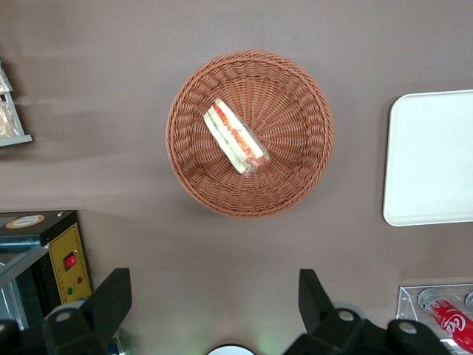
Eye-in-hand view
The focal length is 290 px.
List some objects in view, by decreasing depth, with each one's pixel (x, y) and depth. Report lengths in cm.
- white round object: [77, 304], 57.6 cm
- white tray: [429, 173], 57.3 cm
- red coca-cola bottle: [453, 321], 56.5 cm
- clear plastic food package: [8, 129], 53.2 cm
- brown wicker basket: [281, 103], 52.2 cm
- black and yellow machine: [43, 263], 48.6 cm
- wrapped sandwich: [246, 154], 44.1 cm

